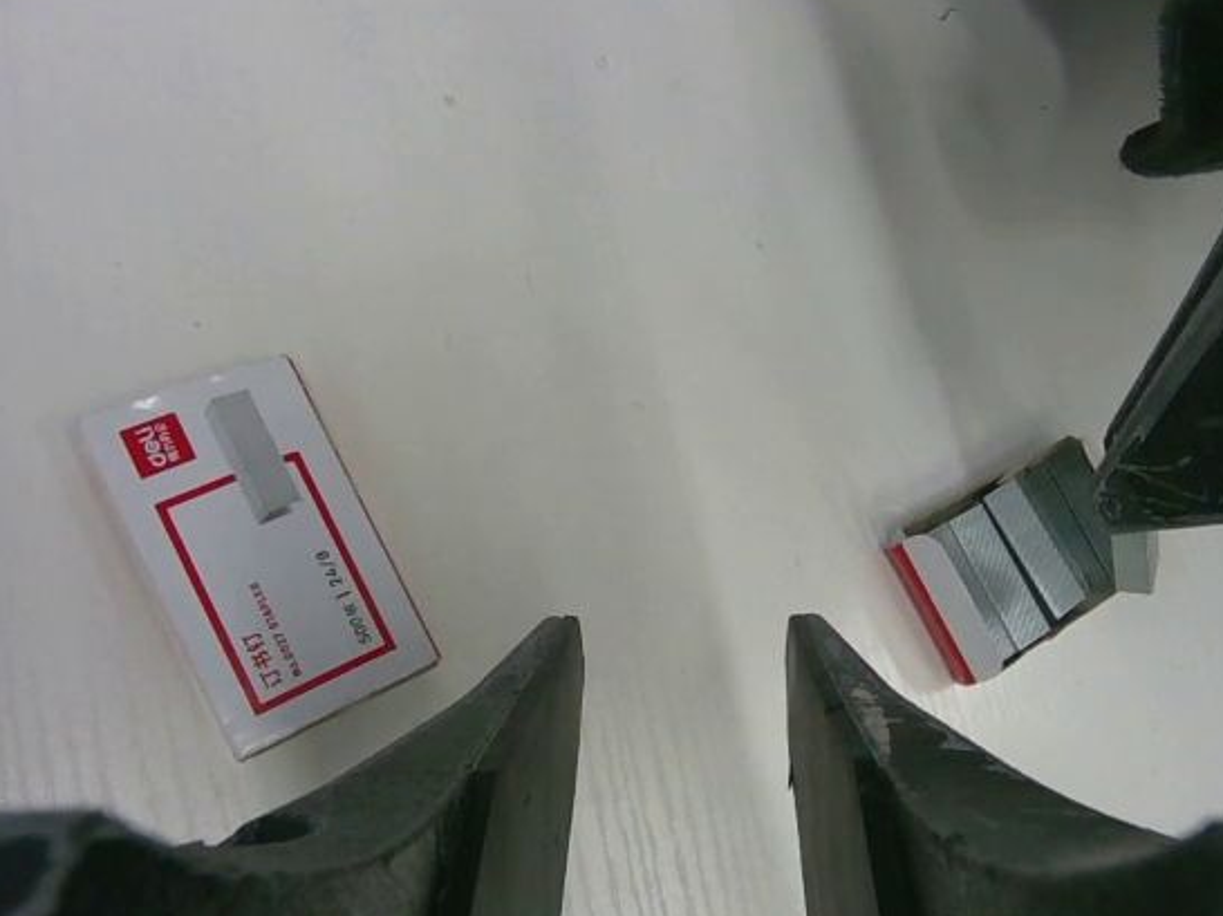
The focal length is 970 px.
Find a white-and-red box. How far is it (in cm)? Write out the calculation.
Pixel: (301, 630)
Opposite edges: (181, 385), (339, 709)
Span in the image = √((339 − 181)² + (709 − 385)²) = 360 px
True span ≈ 6.8 cm
Depth = focal length × true span / span in the image = 970 × 6.8 / 360 = 18.3 cm
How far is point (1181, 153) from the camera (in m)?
0.240
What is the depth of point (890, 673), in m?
0.231
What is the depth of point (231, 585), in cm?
17.4
